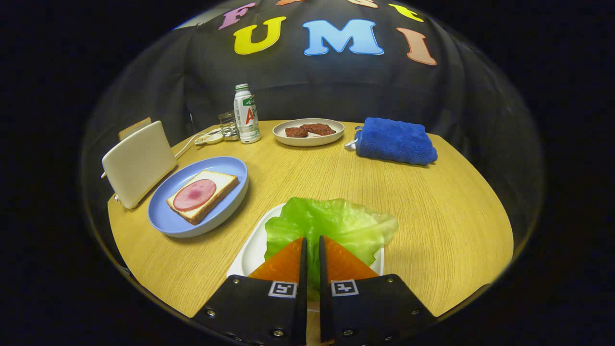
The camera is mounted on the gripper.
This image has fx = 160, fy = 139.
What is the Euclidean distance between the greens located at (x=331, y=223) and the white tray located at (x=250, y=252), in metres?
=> roughly 0.096 metres
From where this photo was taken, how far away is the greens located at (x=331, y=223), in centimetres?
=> roughly 15.7 centimetres
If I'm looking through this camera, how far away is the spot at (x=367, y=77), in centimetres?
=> roughly 48.3 centimetres
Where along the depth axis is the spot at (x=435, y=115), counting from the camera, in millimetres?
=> roughly 485 millimetres
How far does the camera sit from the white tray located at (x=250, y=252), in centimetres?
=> roughly 13.6 centimetres
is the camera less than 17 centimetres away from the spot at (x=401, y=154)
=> no
